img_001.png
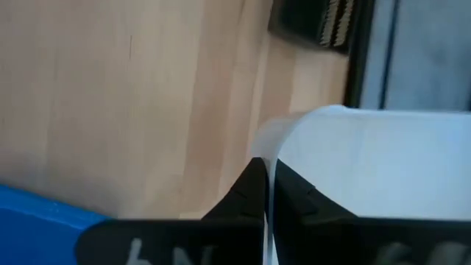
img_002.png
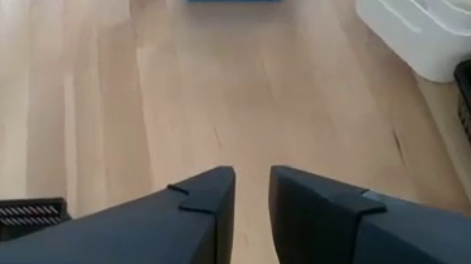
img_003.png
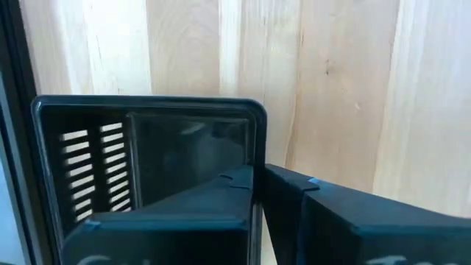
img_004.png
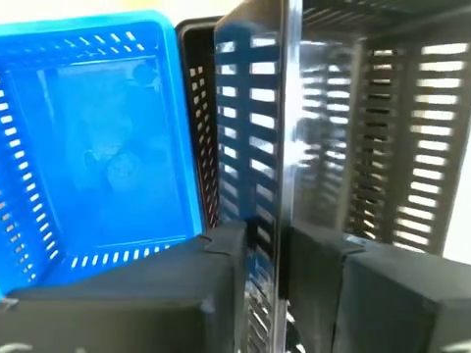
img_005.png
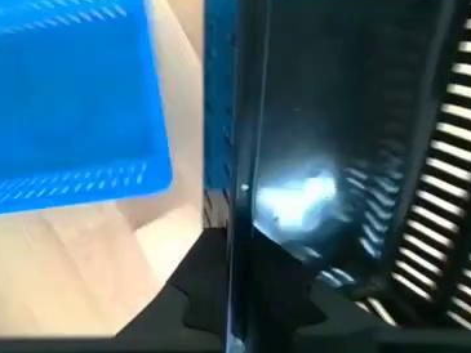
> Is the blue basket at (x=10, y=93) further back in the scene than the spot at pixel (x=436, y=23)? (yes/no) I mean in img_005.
Yes.
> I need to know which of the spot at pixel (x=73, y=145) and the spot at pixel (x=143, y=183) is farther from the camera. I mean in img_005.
The spot at pixel (x=73, y=145).
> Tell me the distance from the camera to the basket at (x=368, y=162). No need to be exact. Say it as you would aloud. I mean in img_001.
One hundred forty-two millimetres.
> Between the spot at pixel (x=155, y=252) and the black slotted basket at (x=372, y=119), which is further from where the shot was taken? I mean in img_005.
The spot at pixel (x=155, y=252).
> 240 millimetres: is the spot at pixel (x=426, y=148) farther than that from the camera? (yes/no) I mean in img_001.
No.
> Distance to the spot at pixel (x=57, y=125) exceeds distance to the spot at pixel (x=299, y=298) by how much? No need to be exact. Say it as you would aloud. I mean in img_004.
One hundred sixty-seven millimetres.
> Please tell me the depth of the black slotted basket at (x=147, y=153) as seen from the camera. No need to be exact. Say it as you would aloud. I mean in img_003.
One hundred sixty millimetres.
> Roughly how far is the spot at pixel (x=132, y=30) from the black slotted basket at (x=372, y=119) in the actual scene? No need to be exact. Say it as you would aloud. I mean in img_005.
One hundred forty-two millimetres.
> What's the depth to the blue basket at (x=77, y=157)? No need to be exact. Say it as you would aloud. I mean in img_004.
Two hundred fifty-six millimetres.
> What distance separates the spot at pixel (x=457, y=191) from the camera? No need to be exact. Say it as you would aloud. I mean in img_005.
Two hundred millimetres.
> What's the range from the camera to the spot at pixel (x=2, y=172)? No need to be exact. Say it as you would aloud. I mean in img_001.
Two hundred seventeen millimetres.
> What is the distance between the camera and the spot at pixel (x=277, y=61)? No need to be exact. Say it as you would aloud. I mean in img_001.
Three hundred twenty-one millimetres.
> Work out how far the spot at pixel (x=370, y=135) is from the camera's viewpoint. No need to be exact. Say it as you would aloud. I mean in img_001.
One hundred thirty-nine millimetres.
